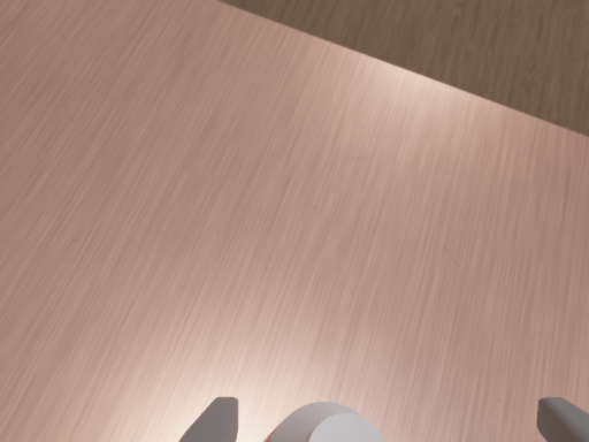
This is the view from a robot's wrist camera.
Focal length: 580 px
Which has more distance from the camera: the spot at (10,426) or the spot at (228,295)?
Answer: spot at (228,295)
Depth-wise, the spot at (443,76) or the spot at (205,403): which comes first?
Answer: spot at (205,403)
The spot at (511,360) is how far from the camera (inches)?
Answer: 14.2
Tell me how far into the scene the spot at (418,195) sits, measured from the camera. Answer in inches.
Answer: 15.9
